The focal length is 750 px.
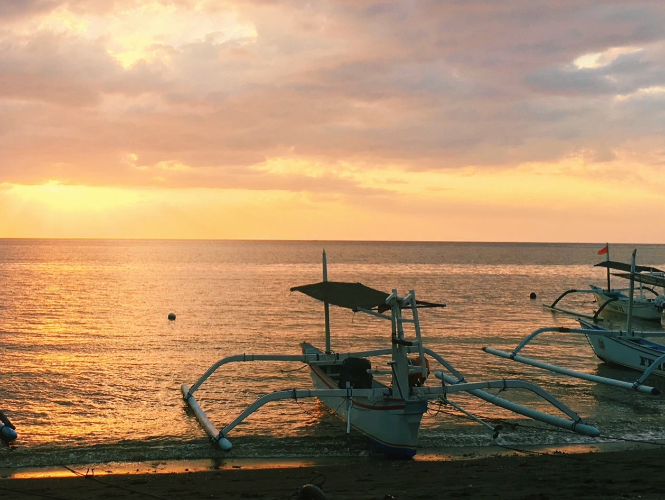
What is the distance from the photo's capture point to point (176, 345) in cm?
3660

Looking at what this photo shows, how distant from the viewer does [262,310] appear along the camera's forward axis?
5610 centimetres

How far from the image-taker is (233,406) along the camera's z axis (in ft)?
74.9

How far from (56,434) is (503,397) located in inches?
524

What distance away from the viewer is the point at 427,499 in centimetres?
1324

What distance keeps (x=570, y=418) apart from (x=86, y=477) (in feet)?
42.0

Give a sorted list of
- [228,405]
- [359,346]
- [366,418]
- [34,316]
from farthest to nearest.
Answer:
[34,316] > [359,346] > [228,405] > [366,418]

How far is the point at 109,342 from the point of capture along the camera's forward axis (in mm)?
37390

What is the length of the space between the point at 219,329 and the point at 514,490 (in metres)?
31.6

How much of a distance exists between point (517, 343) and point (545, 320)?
45.9 feet

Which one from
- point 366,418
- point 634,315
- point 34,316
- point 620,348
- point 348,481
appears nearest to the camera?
point 348,481

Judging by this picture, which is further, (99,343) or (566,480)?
(99,343)

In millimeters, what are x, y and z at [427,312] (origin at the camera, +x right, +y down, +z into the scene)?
(6758, 4505, 57985)

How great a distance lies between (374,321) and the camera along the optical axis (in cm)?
5517

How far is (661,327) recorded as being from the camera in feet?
182

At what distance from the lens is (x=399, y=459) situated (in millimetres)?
17410

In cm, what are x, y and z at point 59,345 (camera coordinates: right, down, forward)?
(-1324, 466, 3558)

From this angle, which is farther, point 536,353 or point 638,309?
point 638,309

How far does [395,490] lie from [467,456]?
4.34 meters

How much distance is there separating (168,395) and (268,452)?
745 centimetres

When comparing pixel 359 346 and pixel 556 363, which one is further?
pixel 359 346

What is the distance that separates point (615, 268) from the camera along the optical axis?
36.0 m

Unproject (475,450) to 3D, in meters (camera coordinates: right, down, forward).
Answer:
(3.21, 4.58, 18.62)
